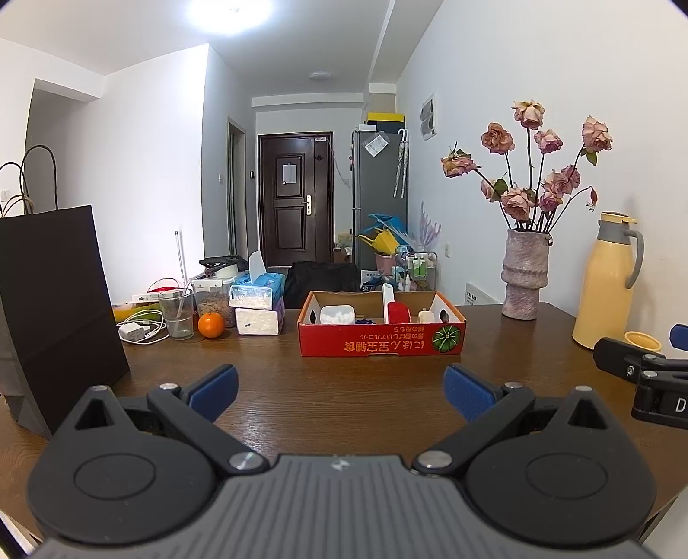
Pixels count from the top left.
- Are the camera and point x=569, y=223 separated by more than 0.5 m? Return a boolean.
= True
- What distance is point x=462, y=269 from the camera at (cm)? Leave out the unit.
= 188.6
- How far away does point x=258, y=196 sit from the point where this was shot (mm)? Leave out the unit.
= 4823
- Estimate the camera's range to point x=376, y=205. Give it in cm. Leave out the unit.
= 326.8
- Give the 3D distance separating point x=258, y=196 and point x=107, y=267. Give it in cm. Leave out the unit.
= 263.8
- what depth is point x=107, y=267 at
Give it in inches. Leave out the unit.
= 108.8
